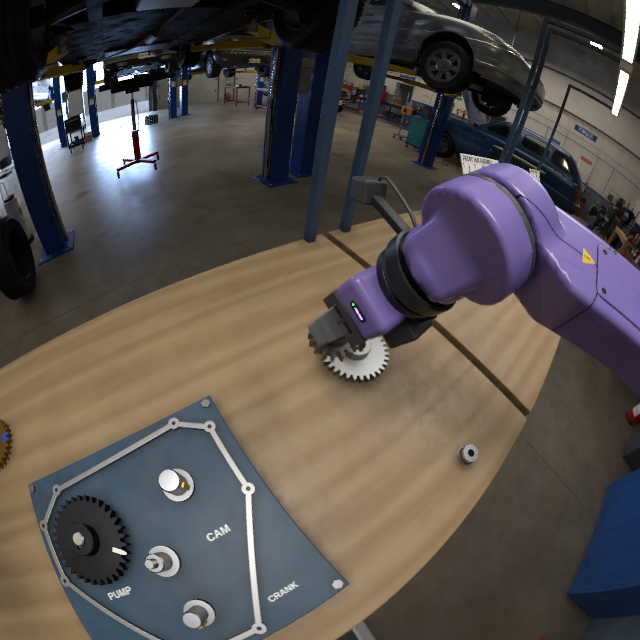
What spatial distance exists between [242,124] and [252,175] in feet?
13.38

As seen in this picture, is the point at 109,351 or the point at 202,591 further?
the point at 109,351

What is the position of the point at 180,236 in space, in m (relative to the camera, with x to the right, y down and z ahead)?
(-1.157, -0.692, 2.085)

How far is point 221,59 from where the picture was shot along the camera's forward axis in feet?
15.50

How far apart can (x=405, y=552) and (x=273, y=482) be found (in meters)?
0.20

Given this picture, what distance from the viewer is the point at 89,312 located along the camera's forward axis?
1438 millimetres

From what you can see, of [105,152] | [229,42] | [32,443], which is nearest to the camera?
[32,443]

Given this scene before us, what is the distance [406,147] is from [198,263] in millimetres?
6450

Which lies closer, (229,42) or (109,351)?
(109,351)

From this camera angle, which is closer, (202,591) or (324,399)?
(202,591)

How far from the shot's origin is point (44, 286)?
150.3cm

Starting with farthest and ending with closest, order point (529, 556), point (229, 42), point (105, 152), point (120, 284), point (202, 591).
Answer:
point (105, 152) → point (229, 42) → point (120, 284) → point (529, 556) → point (202, 591)

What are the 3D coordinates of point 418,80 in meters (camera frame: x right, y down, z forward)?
(4.821, -11.723, 9.766)

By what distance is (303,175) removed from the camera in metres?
3.26

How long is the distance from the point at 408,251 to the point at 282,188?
3.14 m

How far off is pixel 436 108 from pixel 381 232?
528.9cm

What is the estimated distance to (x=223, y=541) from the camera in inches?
9.51

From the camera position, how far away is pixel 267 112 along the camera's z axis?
8.102ft

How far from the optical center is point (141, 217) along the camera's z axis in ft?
7.37

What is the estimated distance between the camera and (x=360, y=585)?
234mm

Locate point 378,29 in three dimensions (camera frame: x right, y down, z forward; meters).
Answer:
(0.700, -3.476, 2.051)

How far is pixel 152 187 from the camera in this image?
2730 mm

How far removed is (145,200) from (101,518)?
3210 millimetres
